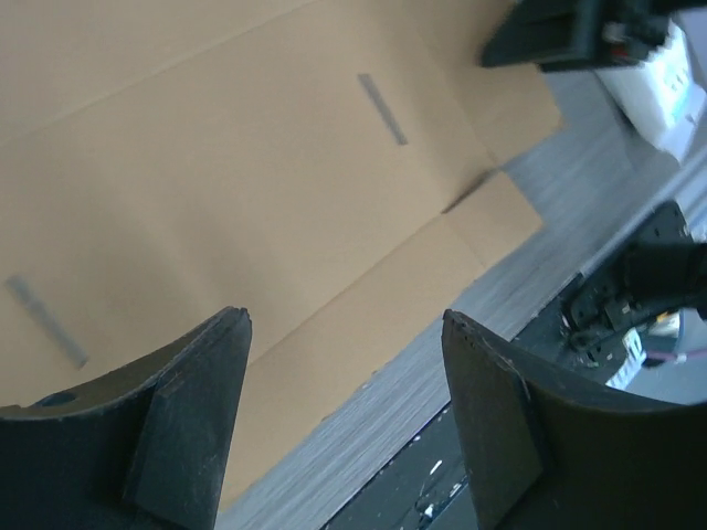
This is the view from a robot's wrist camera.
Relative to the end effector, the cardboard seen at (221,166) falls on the left.
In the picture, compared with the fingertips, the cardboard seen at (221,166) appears higher.
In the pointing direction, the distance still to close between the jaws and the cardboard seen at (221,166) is 5.7 inches.
